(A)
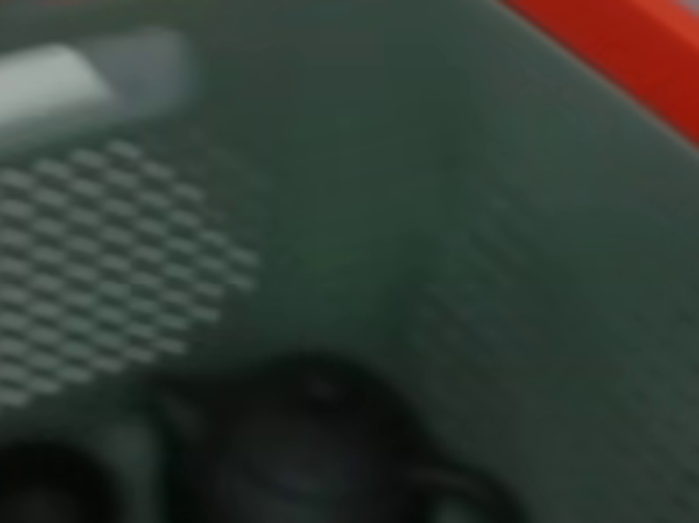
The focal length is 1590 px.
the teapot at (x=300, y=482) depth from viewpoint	0.43 m
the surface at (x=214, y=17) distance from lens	0.40 m
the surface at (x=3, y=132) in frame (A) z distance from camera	0.40 m
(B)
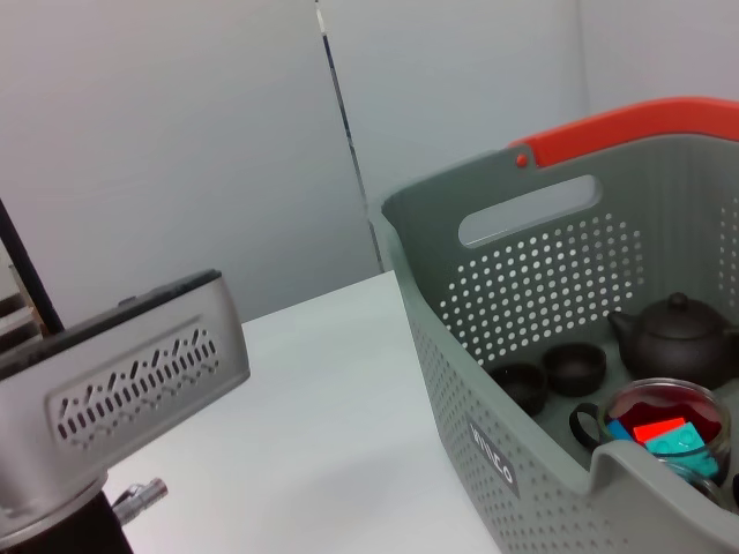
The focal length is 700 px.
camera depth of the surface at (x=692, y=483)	0.39 m
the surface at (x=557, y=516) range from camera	0.30 m
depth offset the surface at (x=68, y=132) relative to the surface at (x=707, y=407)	0.30 m
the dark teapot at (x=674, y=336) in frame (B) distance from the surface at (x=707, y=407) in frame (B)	0.07 m
